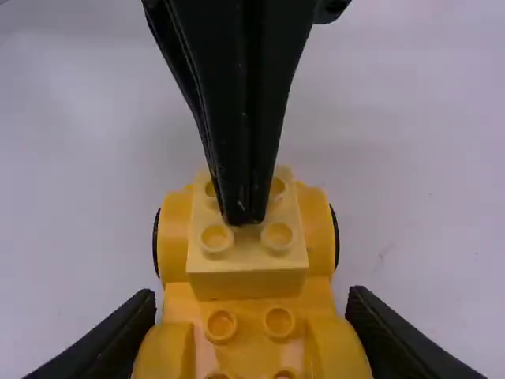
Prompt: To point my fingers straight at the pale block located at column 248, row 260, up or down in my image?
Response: up

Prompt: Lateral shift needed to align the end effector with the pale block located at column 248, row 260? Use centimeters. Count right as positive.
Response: -0.2

